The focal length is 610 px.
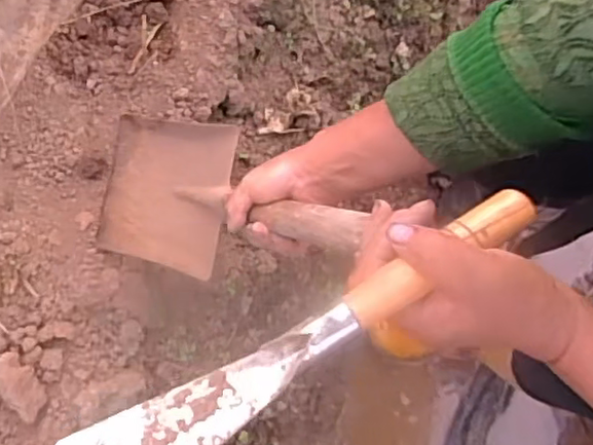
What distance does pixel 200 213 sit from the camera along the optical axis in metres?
0.676

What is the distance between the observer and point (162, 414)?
34.3cm

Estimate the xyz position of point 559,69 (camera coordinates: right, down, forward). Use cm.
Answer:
(15.0, -9.2, 38.0)

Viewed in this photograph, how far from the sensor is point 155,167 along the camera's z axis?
762 mm

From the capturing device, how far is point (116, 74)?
0.833m

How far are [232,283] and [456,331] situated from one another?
0.578 m

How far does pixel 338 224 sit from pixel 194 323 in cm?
48.8

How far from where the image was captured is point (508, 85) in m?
0.404

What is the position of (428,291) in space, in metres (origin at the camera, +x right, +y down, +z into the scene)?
(0.066, 0.034, 0.358)

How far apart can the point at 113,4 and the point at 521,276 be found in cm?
71.4

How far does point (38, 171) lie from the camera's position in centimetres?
79.1

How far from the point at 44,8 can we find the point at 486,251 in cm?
69.6

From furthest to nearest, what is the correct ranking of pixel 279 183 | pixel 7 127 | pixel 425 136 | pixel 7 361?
1. pixel 7 127
2. pixel 7 361
3. pixel 279 183
4. pixel 425 136

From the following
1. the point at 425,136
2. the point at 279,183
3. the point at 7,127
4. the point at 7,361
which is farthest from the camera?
the point at 7,127

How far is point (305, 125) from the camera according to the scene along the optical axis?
0.997 m

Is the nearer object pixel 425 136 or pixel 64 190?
pixel 425 136

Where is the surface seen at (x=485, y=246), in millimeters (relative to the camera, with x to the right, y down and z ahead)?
(99, 9, 365)

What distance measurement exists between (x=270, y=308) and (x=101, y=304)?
0.279 m

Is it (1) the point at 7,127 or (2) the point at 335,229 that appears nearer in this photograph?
(2) the point at 335,229

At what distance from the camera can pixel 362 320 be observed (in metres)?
0.352

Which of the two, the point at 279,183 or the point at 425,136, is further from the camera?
the point at 279,183

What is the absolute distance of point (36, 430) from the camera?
2.439 feet

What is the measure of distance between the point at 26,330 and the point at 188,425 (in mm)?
477
